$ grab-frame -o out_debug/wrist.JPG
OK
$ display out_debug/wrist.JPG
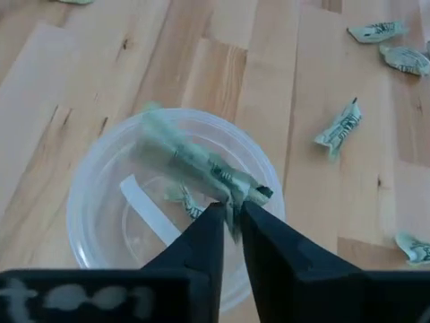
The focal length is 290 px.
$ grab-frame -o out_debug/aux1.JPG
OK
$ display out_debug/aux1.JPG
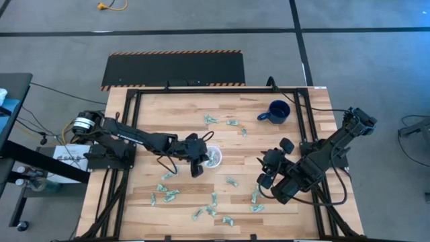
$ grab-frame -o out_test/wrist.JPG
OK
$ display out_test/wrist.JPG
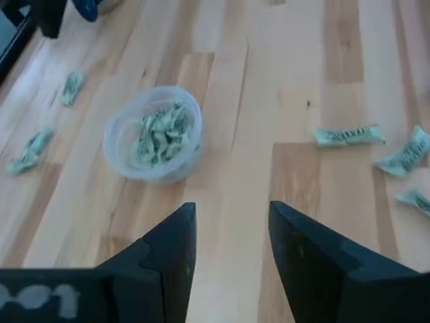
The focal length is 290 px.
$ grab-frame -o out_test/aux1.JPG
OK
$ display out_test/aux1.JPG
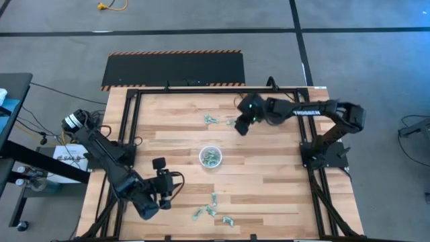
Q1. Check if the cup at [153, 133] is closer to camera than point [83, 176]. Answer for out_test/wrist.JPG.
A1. yes

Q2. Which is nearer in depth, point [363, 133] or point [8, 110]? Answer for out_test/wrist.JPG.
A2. point [363, 133]

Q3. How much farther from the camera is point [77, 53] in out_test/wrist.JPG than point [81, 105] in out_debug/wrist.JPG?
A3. 27.5 cm

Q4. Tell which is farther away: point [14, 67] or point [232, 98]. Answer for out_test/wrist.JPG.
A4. point [14, 67]

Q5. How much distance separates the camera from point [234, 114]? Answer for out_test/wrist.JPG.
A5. 33.5 cm

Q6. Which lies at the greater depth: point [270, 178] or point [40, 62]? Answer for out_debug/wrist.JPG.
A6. point [40, 62]

